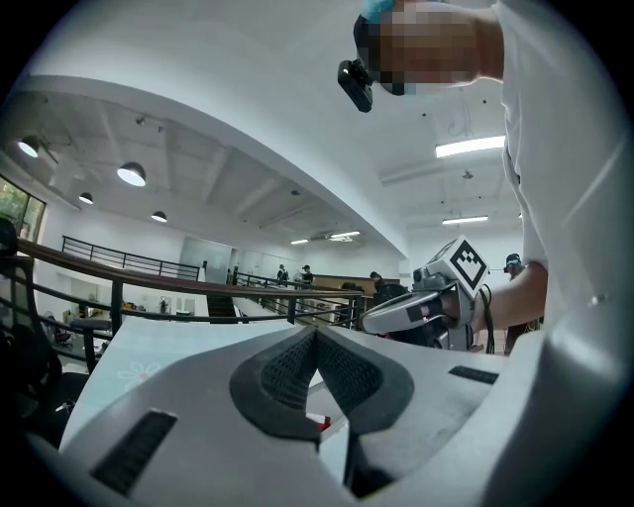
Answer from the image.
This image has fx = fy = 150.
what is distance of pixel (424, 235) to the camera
It's about 4527 millimetres away.
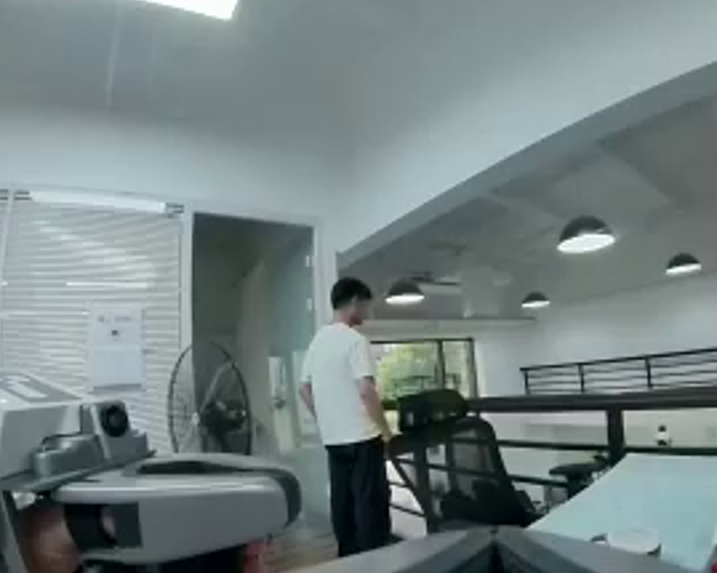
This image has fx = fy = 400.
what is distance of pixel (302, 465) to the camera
It's about 3356 millimetres away.
